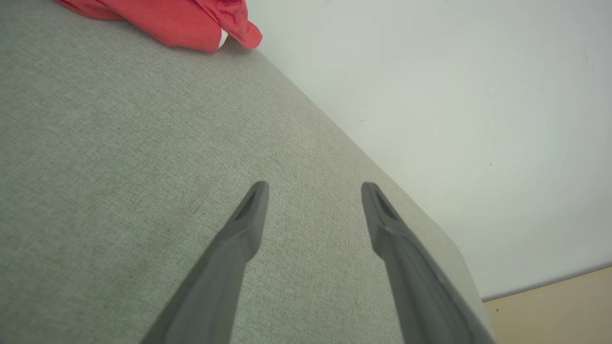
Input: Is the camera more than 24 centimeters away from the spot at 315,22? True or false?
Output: true
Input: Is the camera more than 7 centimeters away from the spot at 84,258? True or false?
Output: true
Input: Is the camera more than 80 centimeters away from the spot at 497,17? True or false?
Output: false
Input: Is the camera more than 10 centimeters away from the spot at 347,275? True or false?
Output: true
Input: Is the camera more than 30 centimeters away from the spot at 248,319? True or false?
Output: false
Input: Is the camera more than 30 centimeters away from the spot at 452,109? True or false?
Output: true
